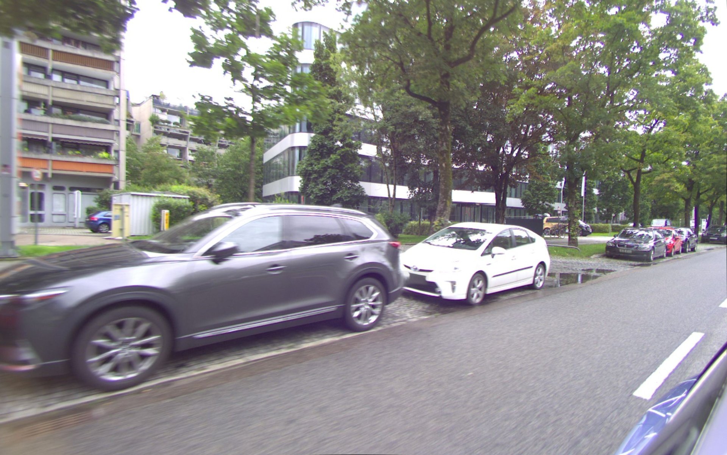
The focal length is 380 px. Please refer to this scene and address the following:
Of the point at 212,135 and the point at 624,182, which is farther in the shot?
the point at 624,182

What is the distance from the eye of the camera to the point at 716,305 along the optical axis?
7149 mm

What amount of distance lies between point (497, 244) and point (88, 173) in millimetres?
34011

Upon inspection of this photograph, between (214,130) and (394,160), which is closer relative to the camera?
(214,130)

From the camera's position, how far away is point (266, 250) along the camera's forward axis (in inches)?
173

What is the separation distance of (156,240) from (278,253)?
144cm

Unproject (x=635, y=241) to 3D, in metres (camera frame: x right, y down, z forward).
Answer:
(12.05, 0.78, 16.36)

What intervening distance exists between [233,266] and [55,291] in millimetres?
1500

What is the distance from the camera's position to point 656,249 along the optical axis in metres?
16.4

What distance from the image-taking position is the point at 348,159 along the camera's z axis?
975 inches

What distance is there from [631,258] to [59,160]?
126 ft

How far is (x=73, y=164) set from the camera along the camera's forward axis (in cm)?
3003

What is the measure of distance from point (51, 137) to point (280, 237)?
34.9m

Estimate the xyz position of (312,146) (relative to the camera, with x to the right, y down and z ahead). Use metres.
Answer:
(-3.02, -4.80, 24.67)

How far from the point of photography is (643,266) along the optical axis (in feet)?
45.0

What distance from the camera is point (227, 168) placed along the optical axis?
42.5 metres

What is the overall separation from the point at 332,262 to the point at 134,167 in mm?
41831

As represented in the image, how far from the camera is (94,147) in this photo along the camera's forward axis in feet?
107

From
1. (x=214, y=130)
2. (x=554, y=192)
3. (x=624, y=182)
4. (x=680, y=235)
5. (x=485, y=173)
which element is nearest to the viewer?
(x=214, y=130)

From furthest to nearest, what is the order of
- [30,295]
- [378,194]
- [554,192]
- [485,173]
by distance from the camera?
[554,192]
[378,194]
[485,173]
[30,295]

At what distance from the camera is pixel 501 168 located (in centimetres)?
2539

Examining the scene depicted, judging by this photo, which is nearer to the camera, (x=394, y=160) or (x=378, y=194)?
(x=394, y=160)

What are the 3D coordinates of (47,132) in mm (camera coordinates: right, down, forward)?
(-24135, -6743, 29185)
